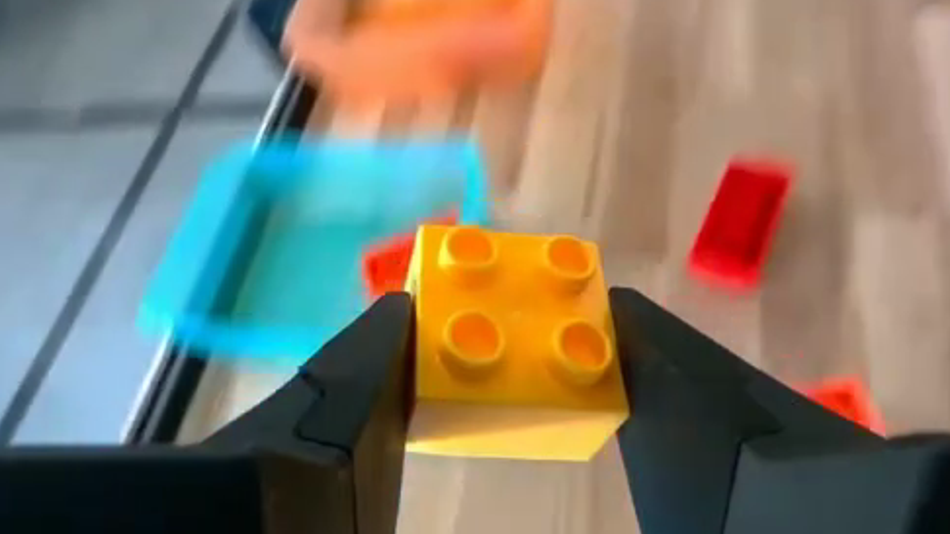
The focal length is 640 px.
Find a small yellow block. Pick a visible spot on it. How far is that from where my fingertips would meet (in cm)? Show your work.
Where the fingertips would meet: pixel (510, 326), depth ≈ 11.0 cm
Small yellow block: pixel (511, 337), depth ≈ 9.1 cm
Ahead = object depth - fingertip depth = 9.1 - 11.0 = -1.9 cm
Right of the fingertips ≈ -0.2 cm
Down from the fingertips ≈ -0.2 cm
Distance = √(ahead² + right² + down²) = √((-1.9)² + (-0.2)² + (-0.2)²) = 1.9 cm
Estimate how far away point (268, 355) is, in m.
0.360
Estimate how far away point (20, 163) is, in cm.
239.8
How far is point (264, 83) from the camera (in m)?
2.172
